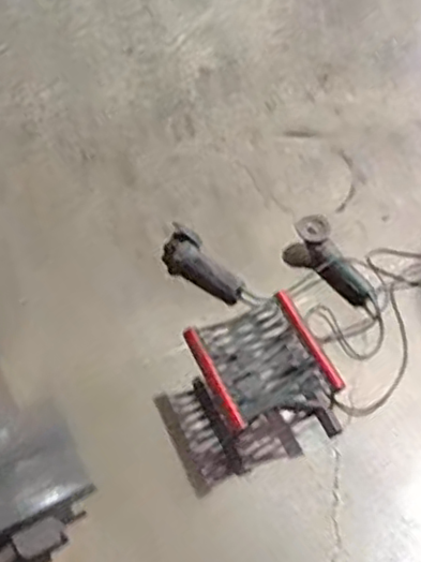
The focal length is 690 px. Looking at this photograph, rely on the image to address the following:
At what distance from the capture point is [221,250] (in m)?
1.973

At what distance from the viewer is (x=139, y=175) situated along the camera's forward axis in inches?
88.80

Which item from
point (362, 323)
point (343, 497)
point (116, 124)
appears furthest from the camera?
point (116, 124)

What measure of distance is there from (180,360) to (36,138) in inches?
37.97

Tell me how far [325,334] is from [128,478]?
0.625 meters

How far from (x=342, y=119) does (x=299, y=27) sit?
38.4cm

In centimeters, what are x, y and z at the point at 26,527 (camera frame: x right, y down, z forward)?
(-41.7, 55.5, 152.3)

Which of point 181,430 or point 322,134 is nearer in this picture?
point 181,430

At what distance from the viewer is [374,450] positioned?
62.95 inches

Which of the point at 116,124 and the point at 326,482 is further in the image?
the point at 116,124

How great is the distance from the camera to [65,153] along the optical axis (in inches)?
91.14

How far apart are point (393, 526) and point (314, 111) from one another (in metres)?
1.417

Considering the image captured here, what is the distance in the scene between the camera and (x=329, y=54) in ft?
7.889

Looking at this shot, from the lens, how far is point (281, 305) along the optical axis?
1.638 metres

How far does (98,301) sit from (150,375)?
32.1 cm

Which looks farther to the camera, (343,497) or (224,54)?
(224,54)

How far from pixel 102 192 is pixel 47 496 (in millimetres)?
1003

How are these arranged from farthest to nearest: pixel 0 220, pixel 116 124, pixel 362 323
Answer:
pixel 116 124, pixel 0 220, pixel 362 323

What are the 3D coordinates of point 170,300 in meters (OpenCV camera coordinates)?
(-0.110, 0.060, 1.964)

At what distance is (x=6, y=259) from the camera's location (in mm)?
2052

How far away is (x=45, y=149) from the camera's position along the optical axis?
2.330 meters

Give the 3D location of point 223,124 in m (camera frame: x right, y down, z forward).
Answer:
(0.047, -0.501, 2.365)

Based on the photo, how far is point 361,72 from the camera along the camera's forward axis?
2.328 m
